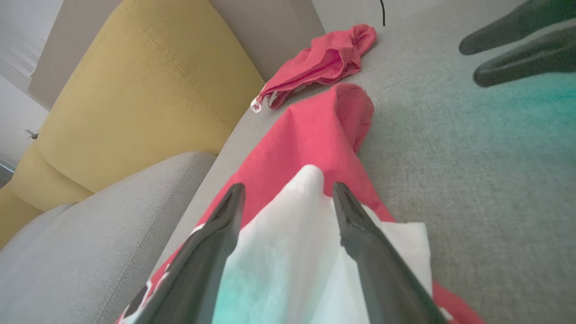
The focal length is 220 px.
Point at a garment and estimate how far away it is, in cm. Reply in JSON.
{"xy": [326, 62], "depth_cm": 25.6}
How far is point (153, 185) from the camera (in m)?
0.488
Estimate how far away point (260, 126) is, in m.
0.323
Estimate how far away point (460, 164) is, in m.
0.127
